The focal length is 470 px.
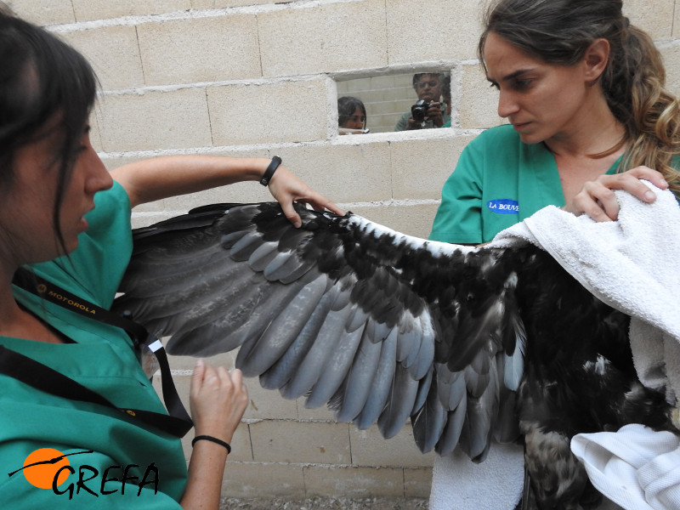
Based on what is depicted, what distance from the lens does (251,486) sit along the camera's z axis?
7.99 feet

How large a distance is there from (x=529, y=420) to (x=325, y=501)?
1.55 m

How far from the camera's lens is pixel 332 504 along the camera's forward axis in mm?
2383

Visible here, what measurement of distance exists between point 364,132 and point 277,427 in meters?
1.44

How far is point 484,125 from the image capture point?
5.99 feet

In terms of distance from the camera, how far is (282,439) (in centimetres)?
231

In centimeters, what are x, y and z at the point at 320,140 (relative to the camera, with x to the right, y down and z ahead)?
(-8, -47, 195)

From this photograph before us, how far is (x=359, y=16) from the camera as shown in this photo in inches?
70.7

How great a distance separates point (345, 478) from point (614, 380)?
1585 millimetres

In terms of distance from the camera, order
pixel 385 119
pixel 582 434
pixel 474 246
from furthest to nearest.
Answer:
1. pixel 385 119
2. pixel 474 246
3. pixel 582 434

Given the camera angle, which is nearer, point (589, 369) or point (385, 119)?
point (589, 369)

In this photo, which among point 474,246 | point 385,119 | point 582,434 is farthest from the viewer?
point 385,119

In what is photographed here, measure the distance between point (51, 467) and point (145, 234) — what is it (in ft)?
2.65

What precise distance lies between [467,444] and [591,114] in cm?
88

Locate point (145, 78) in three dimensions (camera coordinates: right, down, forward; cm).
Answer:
(-81, -74, 199)

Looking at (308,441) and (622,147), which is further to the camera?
(308,441)

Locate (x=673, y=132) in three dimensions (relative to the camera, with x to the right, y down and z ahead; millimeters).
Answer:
(731, -269, 1039)

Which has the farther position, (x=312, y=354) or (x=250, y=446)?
(x=250, y=446)

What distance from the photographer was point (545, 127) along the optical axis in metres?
1.12

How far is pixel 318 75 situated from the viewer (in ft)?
6.18

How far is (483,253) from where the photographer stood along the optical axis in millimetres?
1167

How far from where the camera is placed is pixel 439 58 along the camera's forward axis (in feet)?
5.89

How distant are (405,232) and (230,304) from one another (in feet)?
2.94
